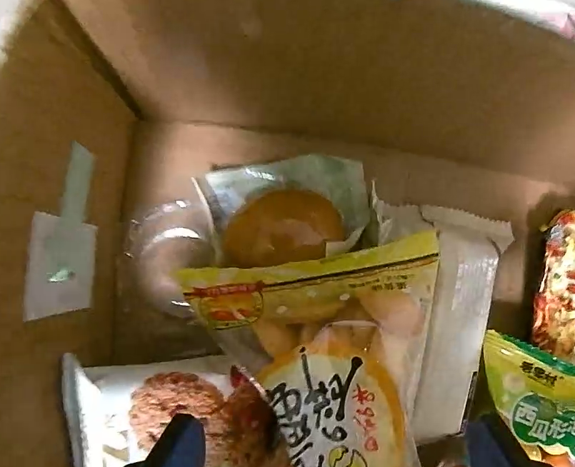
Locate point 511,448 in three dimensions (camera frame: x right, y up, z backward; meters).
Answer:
(0.050, -0.048, -0.081)

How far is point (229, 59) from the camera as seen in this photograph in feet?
0.399

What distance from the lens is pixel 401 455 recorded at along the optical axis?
0.399ft

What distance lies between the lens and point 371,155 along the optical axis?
18.9cm

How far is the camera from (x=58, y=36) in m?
0.093

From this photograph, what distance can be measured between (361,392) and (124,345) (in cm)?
10.7

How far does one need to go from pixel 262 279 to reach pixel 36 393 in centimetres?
8.0

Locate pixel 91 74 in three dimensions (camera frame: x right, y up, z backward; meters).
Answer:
(-0.060, 0.050, -0.120)

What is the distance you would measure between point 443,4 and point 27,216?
11.2 centimetres

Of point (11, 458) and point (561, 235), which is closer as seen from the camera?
point (11, 458)

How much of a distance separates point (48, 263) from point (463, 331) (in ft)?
0.491

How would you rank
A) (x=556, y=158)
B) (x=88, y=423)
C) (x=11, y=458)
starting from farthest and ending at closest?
(x=556, y=158)
(x=88, y=423)
(x=11, y=458)

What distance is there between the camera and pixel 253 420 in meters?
0.151

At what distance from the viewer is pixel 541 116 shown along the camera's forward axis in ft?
0.409

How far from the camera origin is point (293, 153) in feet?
0.608

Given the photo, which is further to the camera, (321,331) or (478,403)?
(478,403)

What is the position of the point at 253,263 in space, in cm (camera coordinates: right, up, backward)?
(-1.2, -1.0, -15.5)

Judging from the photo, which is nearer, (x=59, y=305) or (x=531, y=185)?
(x=59, y=305)

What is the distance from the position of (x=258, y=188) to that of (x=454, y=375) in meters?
0.105

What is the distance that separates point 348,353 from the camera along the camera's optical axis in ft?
0.412

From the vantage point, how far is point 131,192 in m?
0.177

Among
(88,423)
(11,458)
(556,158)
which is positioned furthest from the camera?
(556,158)

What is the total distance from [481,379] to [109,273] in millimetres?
159
